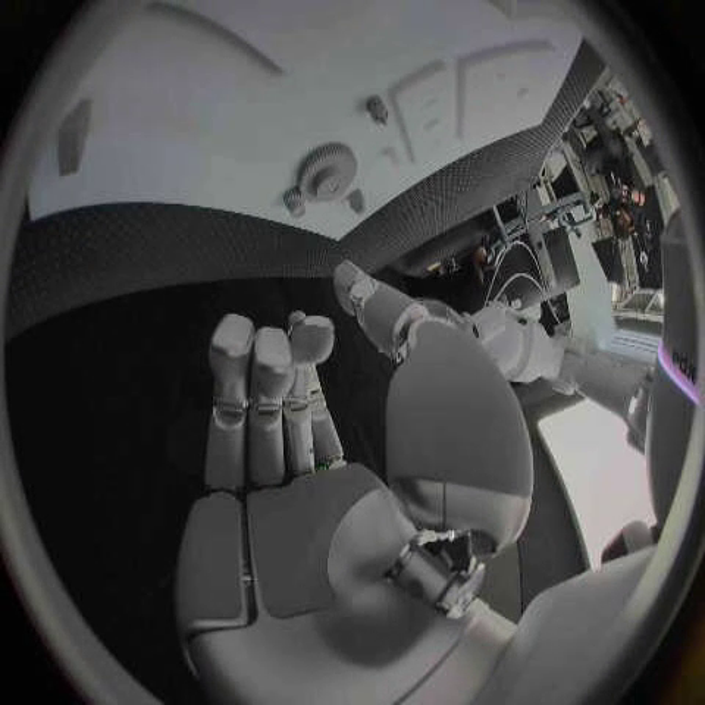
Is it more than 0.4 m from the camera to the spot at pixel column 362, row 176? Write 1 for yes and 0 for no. 0
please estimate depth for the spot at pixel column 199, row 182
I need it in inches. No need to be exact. 4 in
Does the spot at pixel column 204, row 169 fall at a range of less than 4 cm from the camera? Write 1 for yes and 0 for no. 0
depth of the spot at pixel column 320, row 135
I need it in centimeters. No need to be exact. 13 cm
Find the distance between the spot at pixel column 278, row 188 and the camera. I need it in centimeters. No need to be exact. 16 cm
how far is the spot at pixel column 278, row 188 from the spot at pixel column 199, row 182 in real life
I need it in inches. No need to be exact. 3 in
